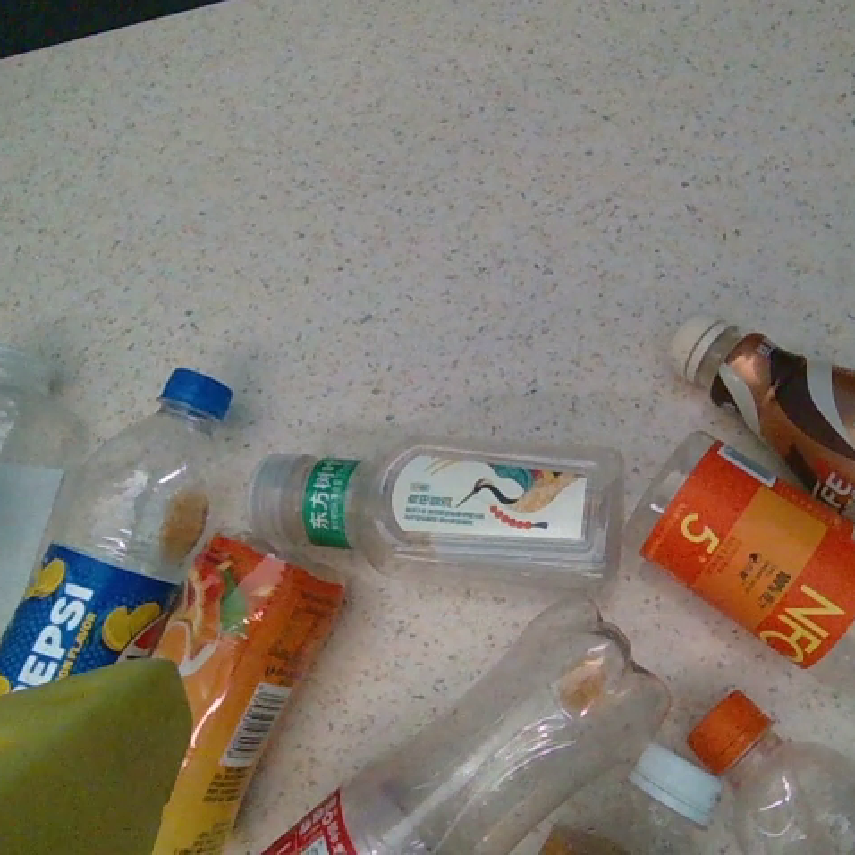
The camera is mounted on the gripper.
Prompt: If you rotated the image a full 360 degrees, which side of the orange-wrapped bottle at pixel (238, 662) would the orange cap at pixel (728, 727) be on, right or left? Answer in JSON.
Response: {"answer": "right"}

Prompt: So that the arms' paths don't cross, which object should the right-hand arm in the image handle, the orange-wrapped bottle at pixel (238, 662) or the white cap at pixel (675, 780)? Answer in JSON.
Response: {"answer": "the white cap"}

Prompt: From the camera's view, which side of the small green-capped bottle at pixel (446, 507) should you push, left or right, to slide it toward the blue-capped Pepsi bottle at pixel (97, 560)? Answer in JSON.
Response: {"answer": "right"}

Prompt: Turned upside down by a half turn, would the image show the blue-capped Pepsi bottle at pixel (97, 560) in its right half? Answer in JSON.
Response: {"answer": "yes"}

Prompt: If the camera panned left, would the orange cap at pixel (728, 727)'s distance from the centre of the view grow? Answer in JSON.
Response: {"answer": "yes"}

Prompt: To slide the orange-labelled bottle at pixel (777, 573) away from the small green-capped bottle at pixel (446, 507), which way do I push it, left or right, from the camera's view? Answer in JSON.
Response: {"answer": "right"}

